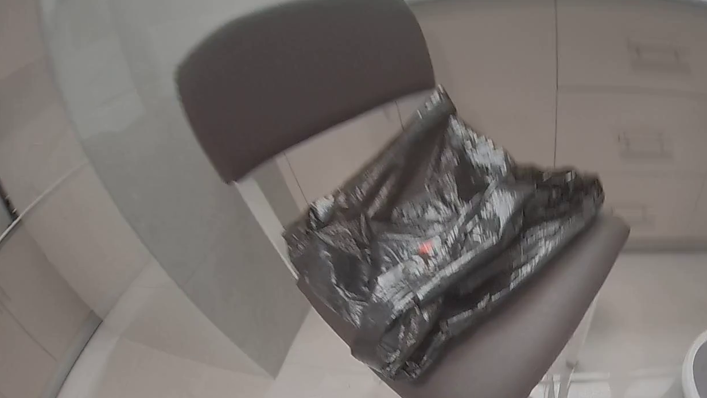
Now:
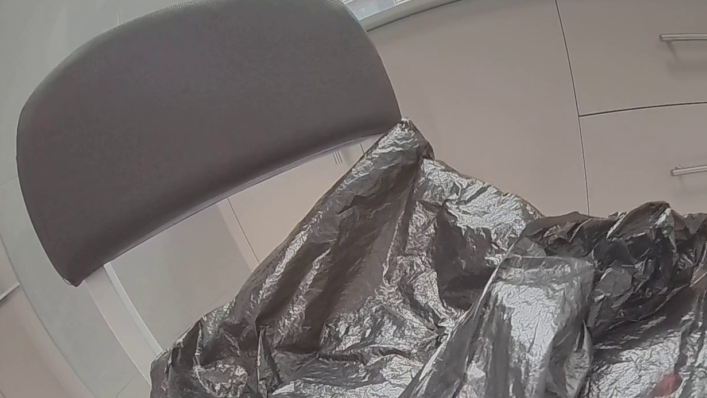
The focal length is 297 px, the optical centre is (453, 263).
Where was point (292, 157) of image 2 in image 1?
[372, 110]
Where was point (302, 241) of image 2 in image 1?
[384, 162]
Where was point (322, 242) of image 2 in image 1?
[396, 163]
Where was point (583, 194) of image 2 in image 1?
[552, 145]
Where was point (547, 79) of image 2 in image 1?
[539, 59]
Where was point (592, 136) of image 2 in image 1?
[565, 105]
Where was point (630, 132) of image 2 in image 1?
[593, 106]
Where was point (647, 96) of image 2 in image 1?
[611, 83]
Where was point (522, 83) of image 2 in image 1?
[520, 60]
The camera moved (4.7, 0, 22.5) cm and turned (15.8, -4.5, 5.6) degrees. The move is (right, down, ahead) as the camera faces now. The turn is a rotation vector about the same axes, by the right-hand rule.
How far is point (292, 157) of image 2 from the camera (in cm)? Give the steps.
Match in image 1: (372, 110)
Lens distortion: too large to triangulate
Depth by eye: about 25.5 cm
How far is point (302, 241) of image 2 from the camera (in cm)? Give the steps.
Match in image 1: (384, 162)
Lens distortion: too large to triangulate
Depth by eye: about 22.6 cm
